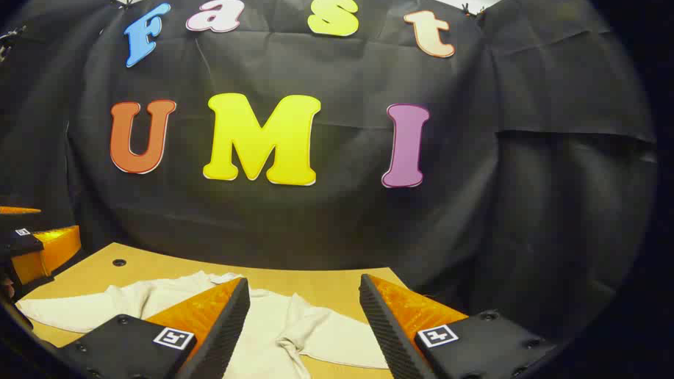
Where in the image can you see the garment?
(84, 311)

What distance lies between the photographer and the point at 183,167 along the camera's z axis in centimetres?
66.4

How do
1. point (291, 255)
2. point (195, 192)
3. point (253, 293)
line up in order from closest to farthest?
1. point (253, 293)
2. point (195, 192)
3. point (291, 255)

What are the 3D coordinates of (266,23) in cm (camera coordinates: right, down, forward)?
(-24.0, -70.3, 64.1)

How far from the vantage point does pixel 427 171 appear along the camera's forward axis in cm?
81.5

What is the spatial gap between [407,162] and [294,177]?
0.39 metres

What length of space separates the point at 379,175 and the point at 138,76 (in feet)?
3.35

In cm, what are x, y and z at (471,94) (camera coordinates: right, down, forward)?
(56.4, -41.7, 77.3)

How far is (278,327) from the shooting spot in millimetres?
451

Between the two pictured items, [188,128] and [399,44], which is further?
[399,44]

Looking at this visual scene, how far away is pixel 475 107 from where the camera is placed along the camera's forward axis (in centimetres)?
77.9

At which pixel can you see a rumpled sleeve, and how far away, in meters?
(334, 341), 0.434 meters

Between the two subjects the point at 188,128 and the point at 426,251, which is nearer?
the point at 188,128

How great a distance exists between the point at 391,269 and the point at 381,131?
593 mm

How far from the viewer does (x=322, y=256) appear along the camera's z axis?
0.82 m

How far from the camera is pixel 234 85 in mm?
647

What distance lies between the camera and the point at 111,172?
603 millimetres

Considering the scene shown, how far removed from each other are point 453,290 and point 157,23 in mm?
1864

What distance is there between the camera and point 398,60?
75.4 centimetres
